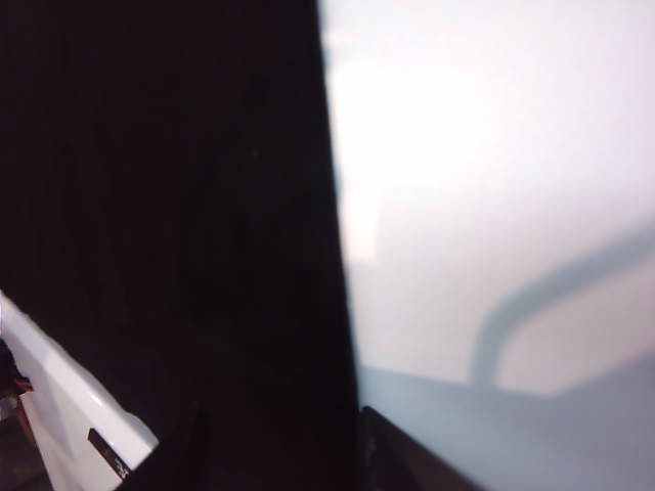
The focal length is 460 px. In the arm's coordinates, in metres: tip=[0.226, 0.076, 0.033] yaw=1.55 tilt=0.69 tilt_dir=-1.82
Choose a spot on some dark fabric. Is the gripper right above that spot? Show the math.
Dark fabric: pixel (169, 240)
Spot straight below the gripper: (341, 383)
Gap right in the image ≈ -0.065 m
Gap up in the image ≈ 0.018 m
Image right, in the arm's axes = (cos(yaw), sin(yaw)) = (cos(1.55), sin(1.55)) = (0.021, 1.000)
Image up, in the arm's axes = (-sin(yaw), cos(yaw)) = (-1.000, 0.021)
Move = gap right * image right + gap up * image up = -0.065 * (0.021, 1.000) + 0.018 * (-1.000, 0.021) = (-0.019, -0.065) m
Goal = tip + move = (0.226, 0.076) + (-0.019, -0.065) = (0.207, 0.011) m
Distance to move = sqrt((-0.019)^2 + (-0.065)^2) = 0.068 m
Lined up (within 0.02 m)? 0.068 >= 0.02, so no
